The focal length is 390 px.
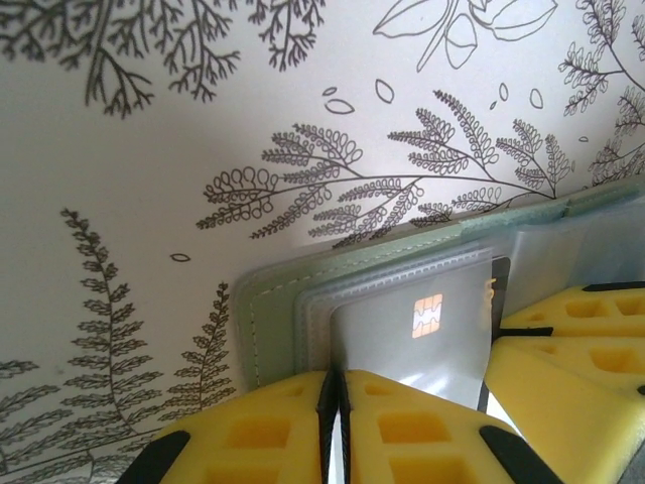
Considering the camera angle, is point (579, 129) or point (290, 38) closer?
point (290, 38)

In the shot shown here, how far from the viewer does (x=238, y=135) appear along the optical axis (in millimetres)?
65

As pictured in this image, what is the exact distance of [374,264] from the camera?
89mm

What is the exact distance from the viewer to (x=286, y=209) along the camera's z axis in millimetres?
75

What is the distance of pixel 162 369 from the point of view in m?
0.076

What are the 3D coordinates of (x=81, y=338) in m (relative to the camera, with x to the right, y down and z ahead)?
(-0.041, 0.016, 0.066)

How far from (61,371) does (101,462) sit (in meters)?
0.024

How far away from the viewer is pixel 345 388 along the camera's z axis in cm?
7.8

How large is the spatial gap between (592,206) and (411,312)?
79 millimetres

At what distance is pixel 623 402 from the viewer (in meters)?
0.081

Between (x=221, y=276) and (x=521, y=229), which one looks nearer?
(x=221, y=276)

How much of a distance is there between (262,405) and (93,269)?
3.8cm

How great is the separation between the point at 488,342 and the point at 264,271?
0.072 m

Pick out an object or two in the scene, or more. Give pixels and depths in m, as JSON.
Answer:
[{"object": "card holder", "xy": [264, 323], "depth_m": 0.081}]

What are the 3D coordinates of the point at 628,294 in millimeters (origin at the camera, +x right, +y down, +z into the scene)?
(90, 16, 115)

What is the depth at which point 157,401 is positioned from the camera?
0.078 meters

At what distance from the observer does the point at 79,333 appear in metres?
0.065
